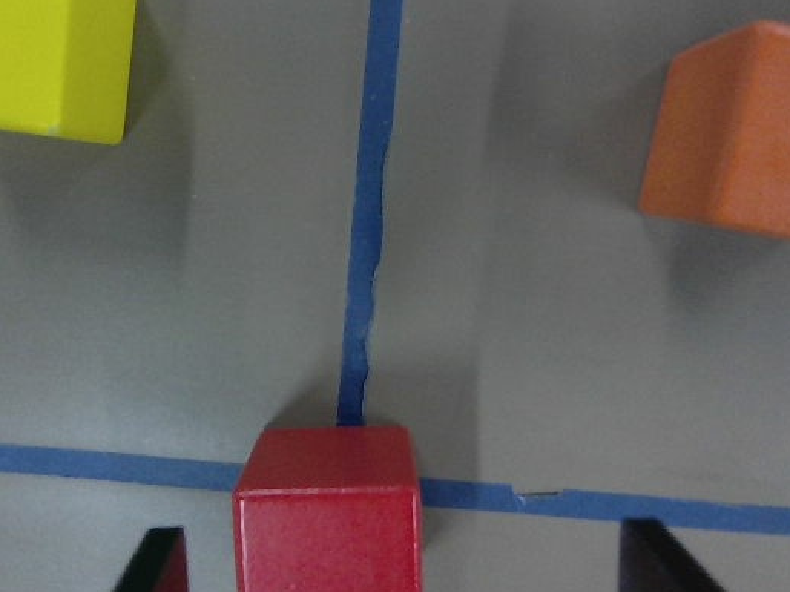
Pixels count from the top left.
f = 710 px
### How far am I from the orange block, measured at the fingertips?
roughly 12.4 cm

